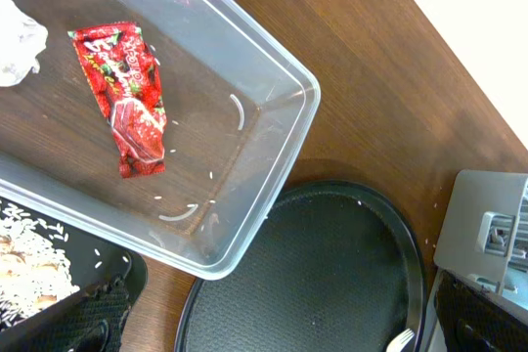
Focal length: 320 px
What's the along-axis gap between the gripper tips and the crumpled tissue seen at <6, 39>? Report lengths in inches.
~7 inches

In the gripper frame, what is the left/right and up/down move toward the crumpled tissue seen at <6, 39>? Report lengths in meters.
0.21 meters left / 0.06 meters up

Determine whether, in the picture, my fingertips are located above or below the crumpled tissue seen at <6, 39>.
below

